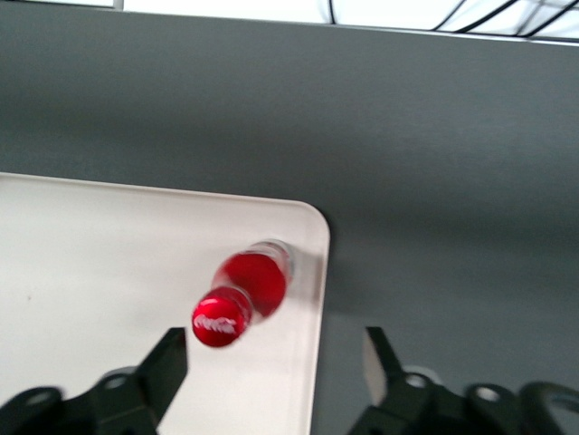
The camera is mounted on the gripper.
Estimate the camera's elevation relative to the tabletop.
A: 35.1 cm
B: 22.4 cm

A

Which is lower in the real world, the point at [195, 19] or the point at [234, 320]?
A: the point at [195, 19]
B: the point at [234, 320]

A

